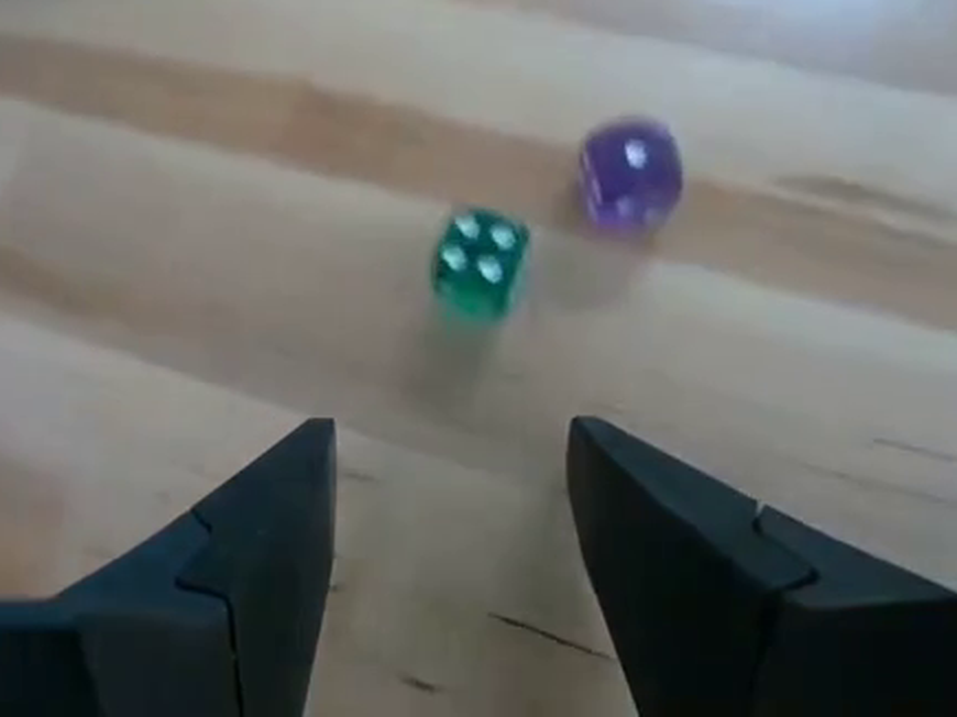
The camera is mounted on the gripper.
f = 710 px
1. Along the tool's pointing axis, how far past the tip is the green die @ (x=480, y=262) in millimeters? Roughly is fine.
18 millimeters.
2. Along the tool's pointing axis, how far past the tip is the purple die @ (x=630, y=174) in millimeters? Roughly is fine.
27 millimeters.
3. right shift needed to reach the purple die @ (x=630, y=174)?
Yes.
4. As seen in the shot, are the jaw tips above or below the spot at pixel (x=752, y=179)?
Below.
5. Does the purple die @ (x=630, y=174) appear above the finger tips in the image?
Yes.
